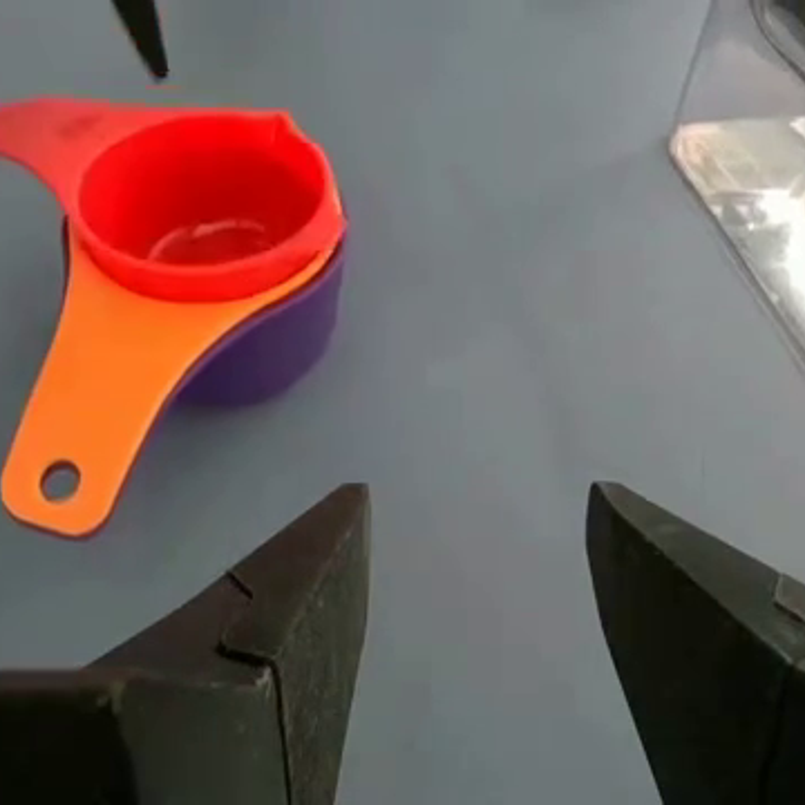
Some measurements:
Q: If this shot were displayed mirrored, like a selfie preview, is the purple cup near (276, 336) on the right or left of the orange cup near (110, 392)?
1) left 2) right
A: 1)
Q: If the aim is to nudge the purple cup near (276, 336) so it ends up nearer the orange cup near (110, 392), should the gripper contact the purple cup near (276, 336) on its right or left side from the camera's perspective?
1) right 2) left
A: 1)
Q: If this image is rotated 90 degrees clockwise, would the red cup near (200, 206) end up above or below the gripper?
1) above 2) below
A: 1)
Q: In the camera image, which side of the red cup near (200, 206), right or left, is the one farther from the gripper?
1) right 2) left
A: 2)
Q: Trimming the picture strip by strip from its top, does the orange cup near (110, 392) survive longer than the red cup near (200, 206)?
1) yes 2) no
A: 1)
